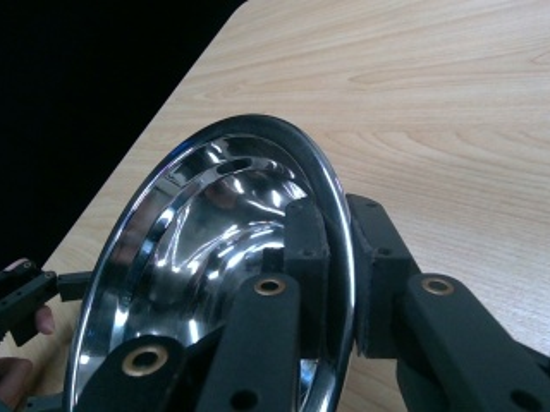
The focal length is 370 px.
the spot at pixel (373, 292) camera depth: 8 cm.
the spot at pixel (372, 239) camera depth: 8 cm.
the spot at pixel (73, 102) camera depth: 104 cm.
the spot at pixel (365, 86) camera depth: 27 cm.
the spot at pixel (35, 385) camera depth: 32 cm.
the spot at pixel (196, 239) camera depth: 18 cm.
